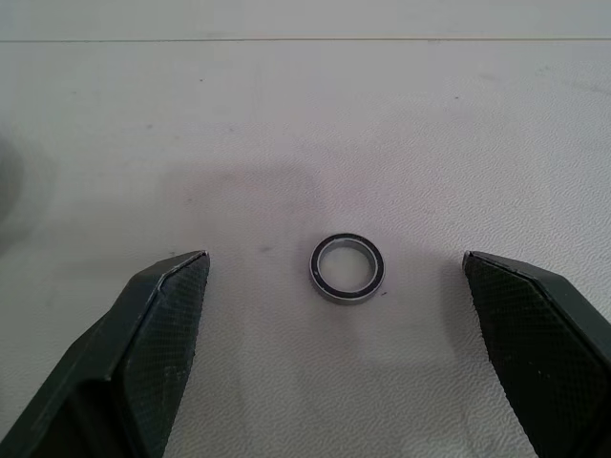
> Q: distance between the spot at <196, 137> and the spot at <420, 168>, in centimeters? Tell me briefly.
7.8 centimetres
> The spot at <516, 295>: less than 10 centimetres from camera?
Yes
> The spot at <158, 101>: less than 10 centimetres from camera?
No
